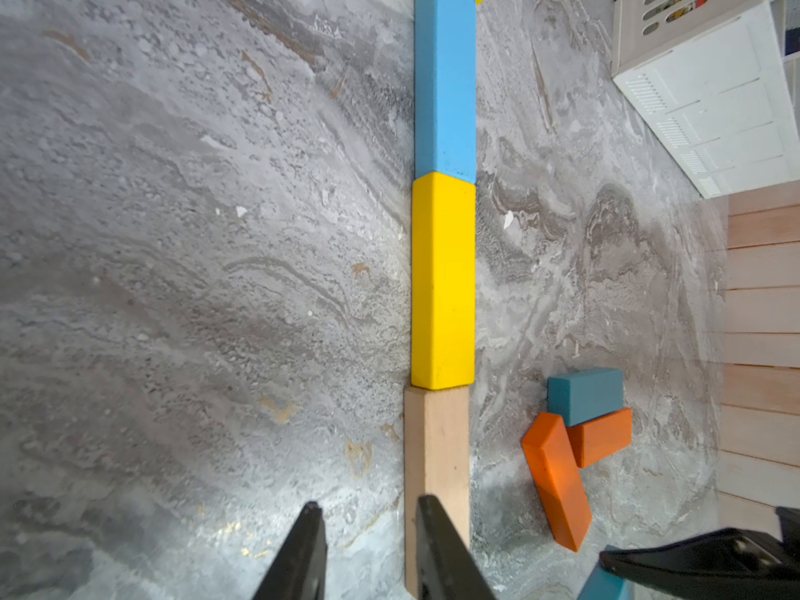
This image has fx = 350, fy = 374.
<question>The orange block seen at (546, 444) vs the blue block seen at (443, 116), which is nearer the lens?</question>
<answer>the blue block</answer>
